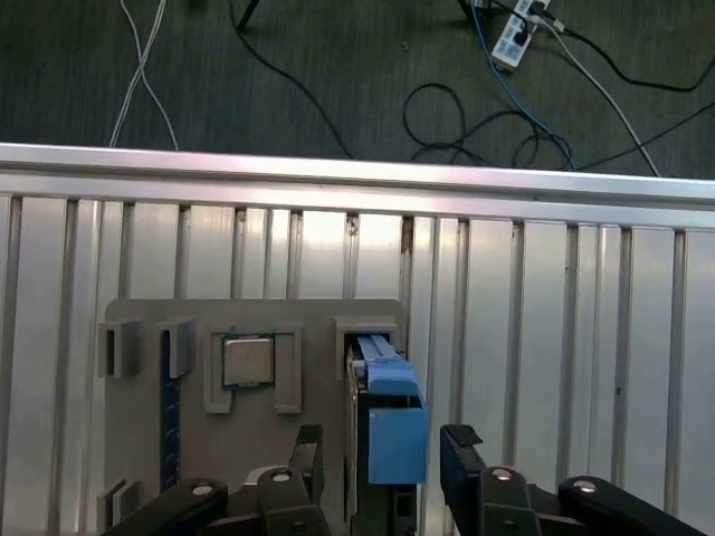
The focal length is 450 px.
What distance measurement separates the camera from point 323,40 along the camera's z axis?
116.9cm

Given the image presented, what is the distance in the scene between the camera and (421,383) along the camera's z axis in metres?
0.315

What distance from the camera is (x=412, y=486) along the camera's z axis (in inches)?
6.36

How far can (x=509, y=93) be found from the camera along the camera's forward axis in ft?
3.866

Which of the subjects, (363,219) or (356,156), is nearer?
(363,219)

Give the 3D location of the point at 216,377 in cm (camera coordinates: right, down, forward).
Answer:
(-9.3, 7.0, 29.7)

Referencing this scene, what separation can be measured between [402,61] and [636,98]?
25.33 inches

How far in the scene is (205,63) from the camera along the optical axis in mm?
1169

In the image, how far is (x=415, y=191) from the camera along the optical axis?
320mm

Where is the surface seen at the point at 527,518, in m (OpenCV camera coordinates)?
(0.036, 0.051, 0.091)

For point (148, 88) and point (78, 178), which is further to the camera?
point (148, 88)

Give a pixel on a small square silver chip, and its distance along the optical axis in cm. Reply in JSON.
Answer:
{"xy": [249, 359], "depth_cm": 29.7}

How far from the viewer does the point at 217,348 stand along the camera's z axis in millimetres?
296

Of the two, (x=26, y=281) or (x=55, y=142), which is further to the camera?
(x=55, y=142)

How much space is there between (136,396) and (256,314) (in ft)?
0.330

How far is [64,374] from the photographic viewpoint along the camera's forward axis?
31.4cm

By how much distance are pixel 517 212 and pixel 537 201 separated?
1.9 centimetres

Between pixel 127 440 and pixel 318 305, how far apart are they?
0.162 m
